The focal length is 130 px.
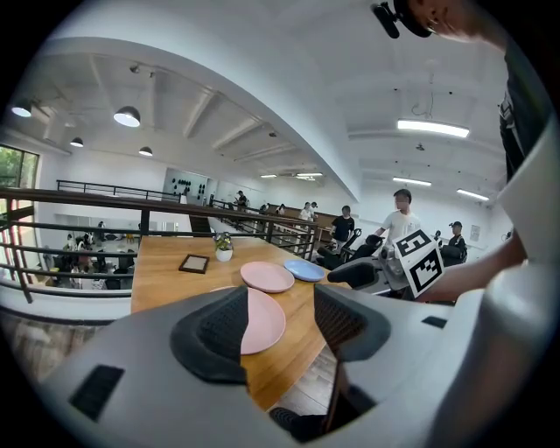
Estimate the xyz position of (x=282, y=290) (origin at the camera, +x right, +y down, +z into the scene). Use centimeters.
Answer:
(0.8, 26.6, 49.1)

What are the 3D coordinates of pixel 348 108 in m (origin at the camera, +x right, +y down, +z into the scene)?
(1.443, -2.429, 2.069)

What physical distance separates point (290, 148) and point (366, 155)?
246.9cm

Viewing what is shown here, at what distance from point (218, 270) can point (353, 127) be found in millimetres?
3929

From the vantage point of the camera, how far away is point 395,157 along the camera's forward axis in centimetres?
290.8

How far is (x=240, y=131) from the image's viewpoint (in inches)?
146.05

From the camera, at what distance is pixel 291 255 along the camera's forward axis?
41.13 inches

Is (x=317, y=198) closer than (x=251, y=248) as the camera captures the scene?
No

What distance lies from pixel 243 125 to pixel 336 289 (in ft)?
15.828

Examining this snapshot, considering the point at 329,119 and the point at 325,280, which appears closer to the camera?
the point at 325,280

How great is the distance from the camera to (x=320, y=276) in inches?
27.17

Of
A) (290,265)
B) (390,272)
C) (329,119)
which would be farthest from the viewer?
(329,119)

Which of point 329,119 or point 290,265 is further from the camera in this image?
point 329,119

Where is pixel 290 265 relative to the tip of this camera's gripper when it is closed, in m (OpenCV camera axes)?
(0.052, 0.204, 0.666)

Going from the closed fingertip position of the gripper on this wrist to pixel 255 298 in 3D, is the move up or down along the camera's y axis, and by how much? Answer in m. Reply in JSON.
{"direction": "down", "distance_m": 0.201}

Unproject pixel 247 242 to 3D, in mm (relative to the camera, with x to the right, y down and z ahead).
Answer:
(-284, 170, 1113)

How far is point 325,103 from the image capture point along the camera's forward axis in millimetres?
1946

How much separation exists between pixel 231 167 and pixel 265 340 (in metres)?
6.909

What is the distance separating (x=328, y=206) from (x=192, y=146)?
21.363 ft

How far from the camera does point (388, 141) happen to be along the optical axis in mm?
2448

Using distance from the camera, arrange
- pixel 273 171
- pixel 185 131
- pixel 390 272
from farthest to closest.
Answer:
pixel 273 171, pixel 185 131, pixel 390 272

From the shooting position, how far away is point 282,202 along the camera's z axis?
6.351 metres

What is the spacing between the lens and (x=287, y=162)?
547.9 cm

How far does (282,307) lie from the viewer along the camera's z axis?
41.9 cm

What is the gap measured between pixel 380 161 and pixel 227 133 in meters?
5.351

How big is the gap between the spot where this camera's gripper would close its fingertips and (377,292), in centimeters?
15.9

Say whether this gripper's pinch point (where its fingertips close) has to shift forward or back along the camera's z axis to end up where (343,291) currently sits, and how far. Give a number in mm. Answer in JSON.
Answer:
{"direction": "back", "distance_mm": 38}
